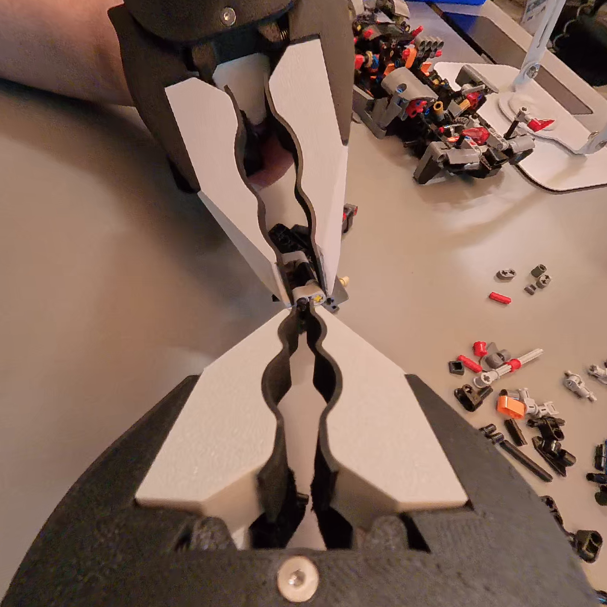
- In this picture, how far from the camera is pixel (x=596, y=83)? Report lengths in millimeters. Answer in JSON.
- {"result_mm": 1916}
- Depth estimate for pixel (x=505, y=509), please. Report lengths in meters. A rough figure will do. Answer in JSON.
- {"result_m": 0.06}
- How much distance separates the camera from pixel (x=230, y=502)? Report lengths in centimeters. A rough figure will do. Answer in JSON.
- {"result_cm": 6}
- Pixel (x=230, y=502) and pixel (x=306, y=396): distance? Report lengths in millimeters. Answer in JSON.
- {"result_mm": 123}
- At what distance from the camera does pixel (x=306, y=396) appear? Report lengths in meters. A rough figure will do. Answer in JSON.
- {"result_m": 0.18}
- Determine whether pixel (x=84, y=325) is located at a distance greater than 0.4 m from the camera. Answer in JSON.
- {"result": false}
